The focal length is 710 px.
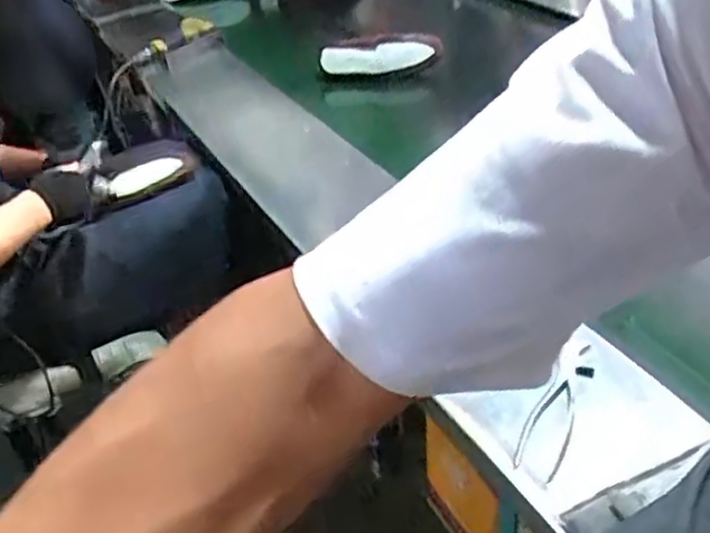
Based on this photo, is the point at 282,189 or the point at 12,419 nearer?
the point at 12,419

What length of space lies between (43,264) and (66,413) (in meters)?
0.264

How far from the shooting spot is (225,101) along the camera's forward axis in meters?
1.757

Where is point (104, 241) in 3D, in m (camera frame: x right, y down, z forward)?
(-0.438, -0.044, 1.236)

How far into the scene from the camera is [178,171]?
4.248 ft

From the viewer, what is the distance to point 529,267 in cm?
25.9

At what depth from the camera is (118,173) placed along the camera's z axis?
124.5 centimetres

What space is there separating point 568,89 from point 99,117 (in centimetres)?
183.6

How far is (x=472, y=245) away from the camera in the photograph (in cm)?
25.3

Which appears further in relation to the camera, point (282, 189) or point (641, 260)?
point (282, 189)

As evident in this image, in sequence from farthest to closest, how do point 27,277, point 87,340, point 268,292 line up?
1. point 87,340
2. point 27,277
3. point 268,292

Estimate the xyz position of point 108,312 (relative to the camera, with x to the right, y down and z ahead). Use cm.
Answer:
(-45.3, 8.5, 129.5)

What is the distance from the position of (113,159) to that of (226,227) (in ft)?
0.808

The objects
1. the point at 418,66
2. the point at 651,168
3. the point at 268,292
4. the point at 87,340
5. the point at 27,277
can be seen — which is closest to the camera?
the point at 651,168

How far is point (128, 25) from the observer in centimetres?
207.3

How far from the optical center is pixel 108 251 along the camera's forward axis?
124.3 cm

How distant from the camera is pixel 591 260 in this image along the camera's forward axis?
0.872 ft

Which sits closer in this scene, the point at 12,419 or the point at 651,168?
the point at 651,168

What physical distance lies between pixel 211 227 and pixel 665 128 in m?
1.156

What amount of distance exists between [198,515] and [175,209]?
3.569ft

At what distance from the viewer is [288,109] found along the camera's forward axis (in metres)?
1.797

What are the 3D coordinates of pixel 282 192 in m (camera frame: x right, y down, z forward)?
(-0.182, -0.188, 1.779)

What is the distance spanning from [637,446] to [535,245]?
0.538 meters
